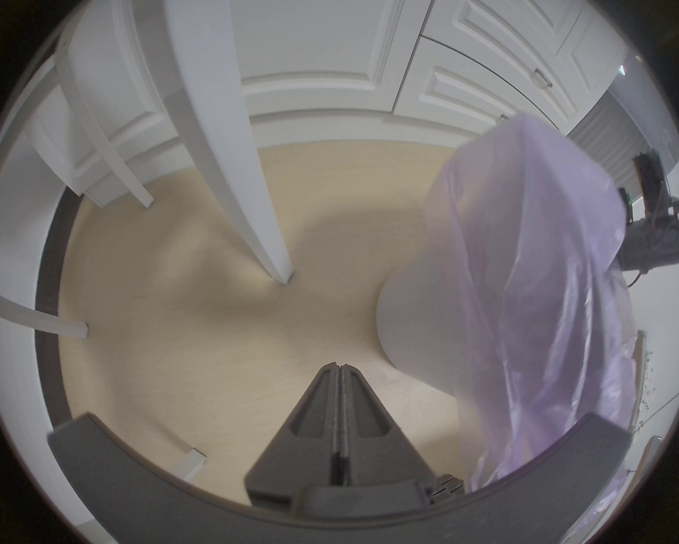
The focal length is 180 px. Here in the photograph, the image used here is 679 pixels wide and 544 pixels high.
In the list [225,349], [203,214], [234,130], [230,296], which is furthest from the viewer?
[203,214]

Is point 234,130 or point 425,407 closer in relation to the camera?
point 234,130

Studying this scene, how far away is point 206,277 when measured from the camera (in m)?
0.249

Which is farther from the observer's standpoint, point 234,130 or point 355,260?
point 355,260

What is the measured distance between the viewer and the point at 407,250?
1.006 feet

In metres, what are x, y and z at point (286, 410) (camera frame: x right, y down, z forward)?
(-0.072, 0.188, 0.208)

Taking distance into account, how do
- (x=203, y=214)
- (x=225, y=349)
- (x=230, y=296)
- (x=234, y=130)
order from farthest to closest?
1. (x=203, y=214)
2. (x=230, y=296)
3. (x=225, y=349)
4. (x=234, y=130)

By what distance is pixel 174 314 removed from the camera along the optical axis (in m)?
0.224

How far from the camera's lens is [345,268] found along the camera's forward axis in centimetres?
28.2

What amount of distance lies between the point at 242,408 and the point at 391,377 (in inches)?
8.57

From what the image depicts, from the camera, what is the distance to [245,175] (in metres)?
0.082

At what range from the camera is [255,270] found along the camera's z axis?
263mm

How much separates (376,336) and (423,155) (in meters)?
0.464

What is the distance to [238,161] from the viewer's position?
72mm

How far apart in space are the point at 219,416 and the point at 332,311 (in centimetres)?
23.2

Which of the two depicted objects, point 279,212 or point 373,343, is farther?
point 279,212

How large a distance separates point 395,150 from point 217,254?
458 millimetres

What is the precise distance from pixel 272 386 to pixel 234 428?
0.092 m

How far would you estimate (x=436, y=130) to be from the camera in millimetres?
378

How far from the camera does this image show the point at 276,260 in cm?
18.4

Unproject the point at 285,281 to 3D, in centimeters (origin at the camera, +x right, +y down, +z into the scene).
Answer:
(-7.4, 1.2, 25.1)

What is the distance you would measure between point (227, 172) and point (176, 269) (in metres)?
0.282

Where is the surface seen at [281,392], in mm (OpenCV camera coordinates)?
(-77, 162, 215)
